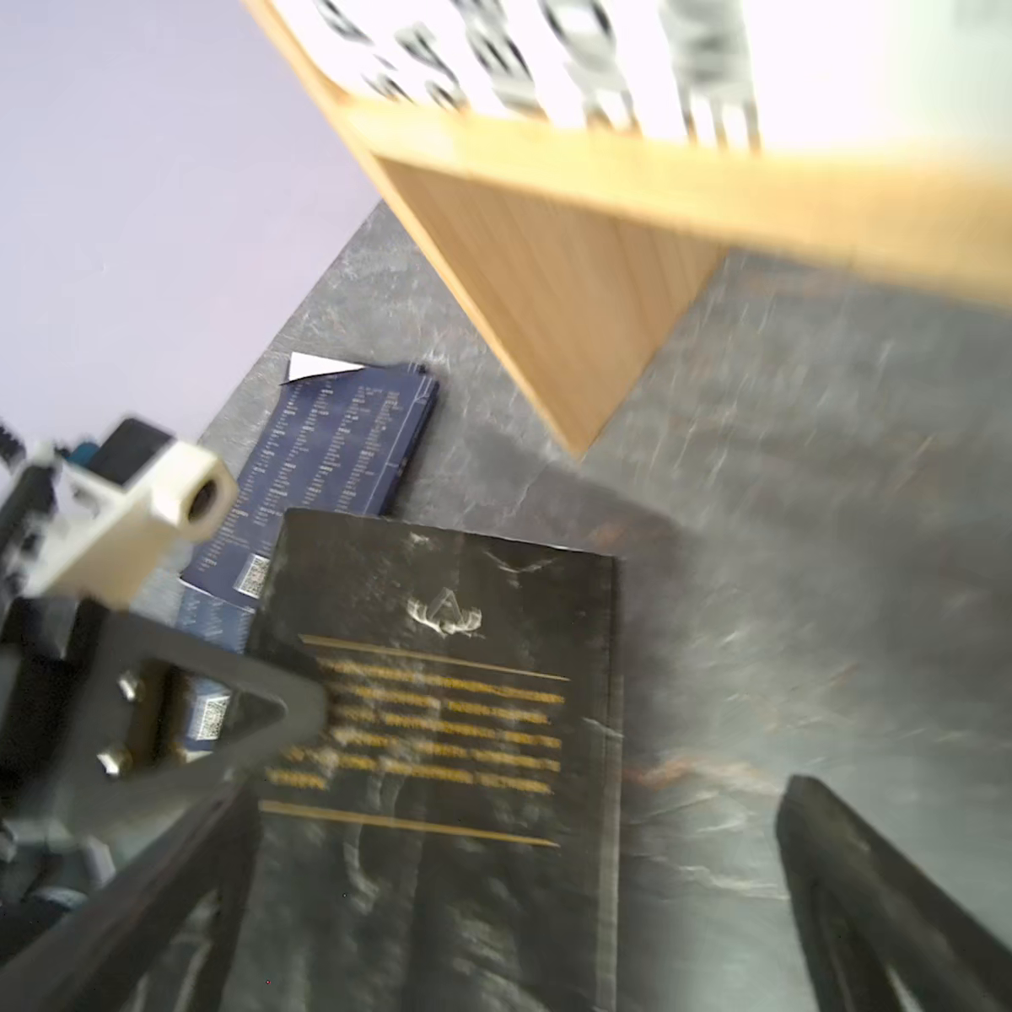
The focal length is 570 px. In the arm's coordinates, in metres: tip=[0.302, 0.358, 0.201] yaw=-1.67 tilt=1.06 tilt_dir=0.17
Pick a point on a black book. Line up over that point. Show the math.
Black book: pixel (436, 883)
Where the gripper would land: (695, 832)
Offset right in the image ~ -0.073 m
Offset up in the image ~ -0.015 m
Image right, in the arm's axes = (cos(yaw), sin(yaw)) = (cos(-1.67), sin(-1.67)) = (-0.099, -0.995)
Image up, in the arm's axes = (-sin(yaw), cos(yaw)) = (0.995, -0.099)
Move = offset right * image right + offset up * image up = -0.073 * (-0.099, -0.995) + (-0.015) * (0.995, -0.099) = (-0.008, 0.074) m
New position = tip + move = (0.302, 0.358) + (-0.008, 0.074) = (0.294, 0.432) m
Length of the move = sqrt((-0.008)**2 + 0.074**2) = 0.074 m
Lined up to begin with (within 0.02 m)? 0.074 >= 0.02, so no
